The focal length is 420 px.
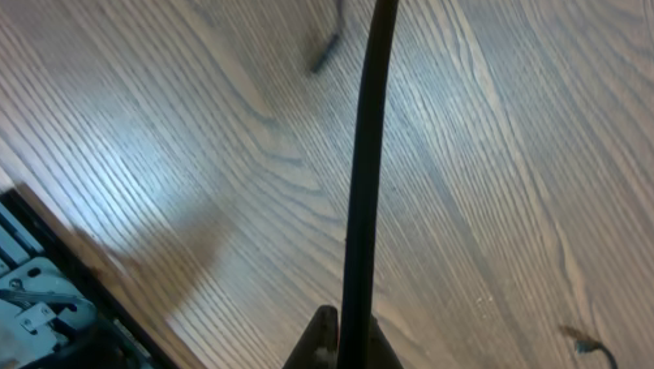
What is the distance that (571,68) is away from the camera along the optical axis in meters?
0.32

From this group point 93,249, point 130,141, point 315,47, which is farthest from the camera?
point 93,249

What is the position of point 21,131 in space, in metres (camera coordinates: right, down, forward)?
(-0.230, -0.040, 0.328)

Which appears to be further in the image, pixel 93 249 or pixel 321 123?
pixel 93 249

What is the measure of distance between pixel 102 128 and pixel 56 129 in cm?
3.4

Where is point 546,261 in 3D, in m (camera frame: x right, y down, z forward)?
(0.200, 0.070, 0.375)

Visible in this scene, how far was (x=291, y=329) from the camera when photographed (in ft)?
1.29

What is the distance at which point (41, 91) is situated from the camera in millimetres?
319

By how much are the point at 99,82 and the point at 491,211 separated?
0.33m

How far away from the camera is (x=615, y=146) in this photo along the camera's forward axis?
341mm

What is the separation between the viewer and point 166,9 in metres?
0.30

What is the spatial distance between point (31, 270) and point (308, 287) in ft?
0.71

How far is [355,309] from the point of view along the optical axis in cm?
8.3

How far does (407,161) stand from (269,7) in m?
0.16

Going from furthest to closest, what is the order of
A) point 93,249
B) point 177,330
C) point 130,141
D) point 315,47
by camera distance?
point 177,330 → point 93,249 → point 130,141 → point 315,47

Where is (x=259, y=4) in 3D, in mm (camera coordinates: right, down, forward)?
(-48, -128, 302)

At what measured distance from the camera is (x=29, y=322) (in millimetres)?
351

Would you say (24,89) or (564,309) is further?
(564,309)

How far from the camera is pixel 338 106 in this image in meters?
0.33

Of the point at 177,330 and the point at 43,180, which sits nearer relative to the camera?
the point at 43,180

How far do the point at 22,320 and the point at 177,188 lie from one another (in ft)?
0.54

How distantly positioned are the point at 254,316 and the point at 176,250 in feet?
0.30

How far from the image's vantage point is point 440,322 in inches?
15.50
